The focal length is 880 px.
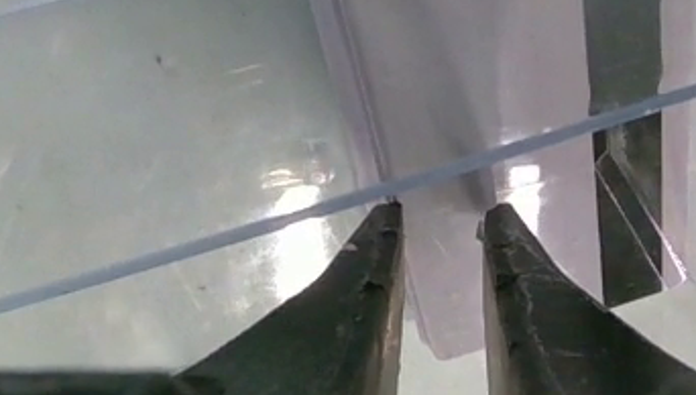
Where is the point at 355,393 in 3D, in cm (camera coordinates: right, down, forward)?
(0.1, 1.6, 7.6)

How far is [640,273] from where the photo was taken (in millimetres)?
173

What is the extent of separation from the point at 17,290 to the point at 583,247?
0.103 m

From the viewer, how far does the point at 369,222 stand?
0.138 meters

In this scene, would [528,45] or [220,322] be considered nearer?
[528,45]

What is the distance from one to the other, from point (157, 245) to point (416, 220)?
0.049m

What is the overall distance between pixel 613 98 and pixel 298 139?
0.055 meters

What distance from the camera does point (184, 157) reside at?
0.155m

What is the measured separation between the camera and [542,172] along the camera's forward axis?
5.78 inches

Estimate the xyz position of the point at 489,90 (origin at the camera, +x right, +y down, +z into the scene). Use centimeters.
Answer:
(2.2, -1.7, 13.4)

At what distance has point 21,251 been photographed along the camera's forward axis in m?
0.162

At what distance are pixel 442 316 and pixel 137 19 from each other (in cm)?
7.6

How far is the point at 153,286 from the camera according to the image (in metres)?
0.172

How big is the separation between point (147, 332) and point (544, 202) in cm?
8.3

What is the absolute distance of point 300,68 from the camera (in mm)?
146

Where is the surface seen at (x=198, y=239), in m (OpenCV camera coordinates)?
(-0.027, 0.007, 0.166)

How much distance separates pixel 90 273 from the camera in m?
0.165

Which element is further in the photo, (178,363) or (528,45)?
(178,363)

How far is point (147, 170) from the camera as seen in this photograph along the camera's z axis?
0.155 m

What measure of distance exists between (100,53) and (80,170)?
0.023 meters
